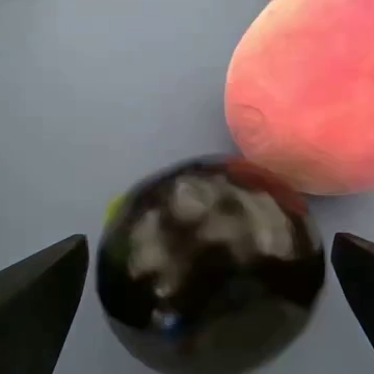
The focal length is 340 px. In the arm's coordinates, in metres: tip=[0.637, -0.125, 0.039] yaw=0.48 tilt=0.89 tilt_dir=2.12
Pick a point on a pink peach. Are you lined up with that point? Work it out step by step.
Pink peach: pixel (342, 88)
Going straight down, the gripper lands at: (209, 245)
Gap right in the picture ≈ 0.041 m
Gap up in the picture ≈ 0.035 m
Picture right, in the arm's axes = (cos(yaw), sin(yaw)) = (cos(0.48), sin(0.48)) = (0.887, 0.462)
Picture up, in the arm's axes = (-sin(yaw), cos(yaw)) = (-0.462, 0.887)
Move = gap right · picture right + gap up · picture up = 0.041 · (0.887, 0.462) + 0.035 · (-0.462, 0.887) = (0.020, 0.050) m
Goal = tip + move = (0.637, -0.125) + (0.020, 0.050) = (0.657, -0.075) m
Distance to move = √(0.020² + 0.050²) = 0.054 m
Lined up (within 0.02 m)? 0.054 ≥ 0.02, so no
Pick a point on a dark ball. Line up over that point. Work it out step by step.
Dark ball: pixel (209, 259)
Going straight down, the gripper lands at: (209, 245)
Gap right in the picture ≈ 0.000 m
Gap up in the picture ≈ -0.013 m
Picture right, in the arm's axes = (cos(yaw), sin(yaw)) = (cos(0.48), sin(0.48)) = (0.887, 0.462)
Picture up, in the arm's axes = (-sin(yaw), cos(yaw)) = (-0.462, 0.887)
Move = gap right · picture right + gap up · picture up = 0.000 · (0.887, 0.462) + (-0.013) · (-0.462, 0.887) = (0.006, -0.012) m
Goal = tip + move = (0.637, -0.125) + (0.006, -0.012) = (0.643, -0.137) m
Distance to move = √(0.006² + (-0.012)²) = 0.013 m
Lined up already (within 0.02 m)? 0.013 < 0.02, so yes
